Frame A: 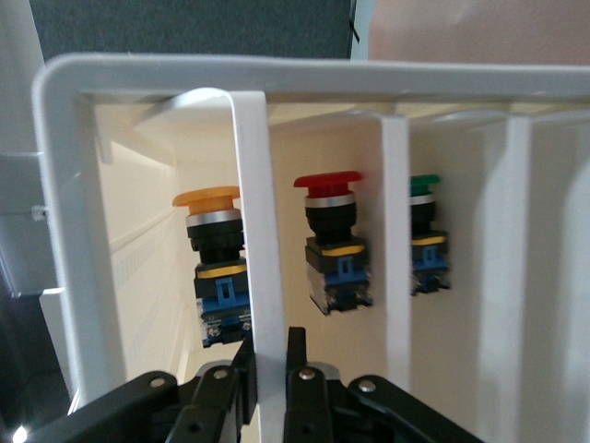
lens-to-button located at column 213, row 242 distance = 18.4 centimetres.
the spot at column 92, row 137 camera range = 13.5 centimetres.
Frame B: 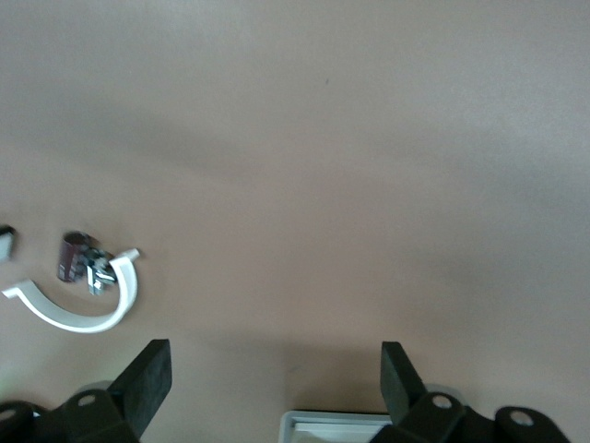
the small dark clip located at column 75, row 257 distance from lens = 43.8 centimetres.
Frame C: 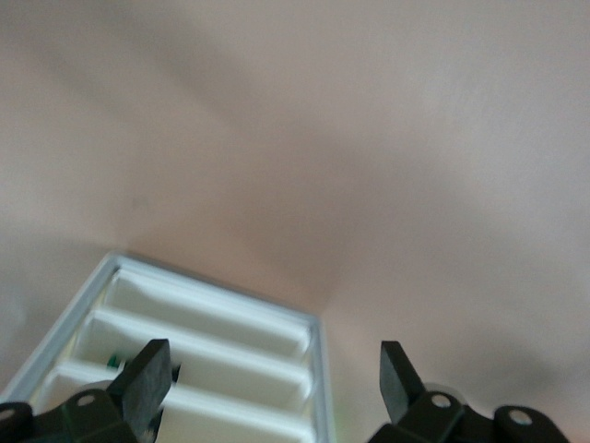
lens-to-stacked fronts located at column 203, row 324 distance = 46.4 centimetres.
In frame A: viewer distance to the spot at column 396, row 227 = 16.6 centimetres.
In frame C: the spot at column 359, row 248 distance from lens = 43.3 centimetres.
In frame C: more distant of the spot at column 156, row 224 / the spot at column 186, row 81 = The spot at column 156, row 224.
